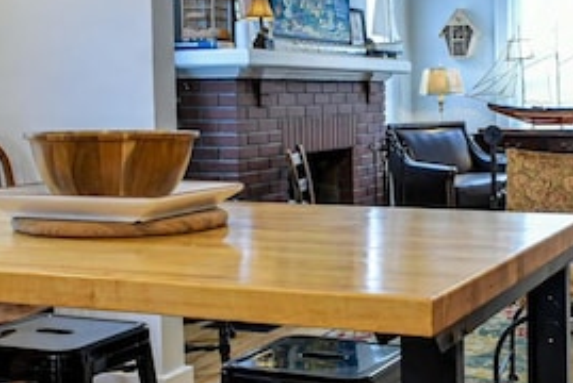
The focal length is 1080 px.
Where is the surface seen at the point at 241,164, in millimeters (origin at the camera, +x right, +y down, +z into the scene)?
(-222, -133, 5653)

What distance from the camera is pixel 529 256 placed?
1.46 meters

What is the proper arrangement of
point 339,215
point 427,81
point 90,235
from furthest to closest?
point 427,81
point 339,215
point 90,235

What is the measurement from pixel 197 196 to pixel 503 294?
58 centimetres

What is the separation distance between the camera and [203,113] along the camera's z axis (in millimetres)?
5761

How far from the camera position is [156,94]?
144 inches

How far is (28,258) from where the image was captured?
1.45 meters

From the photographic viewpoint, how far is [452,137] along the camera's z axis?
26.3 feet

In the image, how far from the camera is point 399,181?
22.1 feet

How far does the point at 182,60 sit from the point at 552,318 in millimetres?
4080

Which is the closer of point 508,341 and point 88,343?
point 88,343

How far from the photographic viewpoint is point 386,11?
27.5 ft

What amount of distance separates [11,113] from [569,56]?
574 centimetres

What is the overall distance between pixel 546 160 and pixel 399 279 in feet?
8.36

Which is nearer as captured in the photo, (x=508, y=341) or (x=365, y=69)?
(x=508, y=341)

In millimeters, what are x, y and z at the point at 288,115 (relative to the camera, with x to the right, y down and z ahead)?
(19, -418, 6116)

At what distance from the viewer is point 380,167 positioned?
24.4 feet

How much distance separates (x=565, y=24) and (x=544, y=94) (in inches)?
23.0

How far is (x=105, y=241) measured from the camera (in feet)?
5.19

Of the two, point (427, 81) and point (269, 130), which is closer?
point (269, 130)

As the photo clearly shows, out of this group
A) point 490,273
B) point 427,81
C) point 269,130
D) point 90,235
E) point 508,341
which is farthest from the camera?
point 427,81

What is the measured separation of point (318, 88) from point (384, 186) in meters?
1.24

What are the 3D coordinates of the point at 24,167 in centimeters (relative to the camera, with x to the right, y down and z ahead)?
(-90, -8, 395)
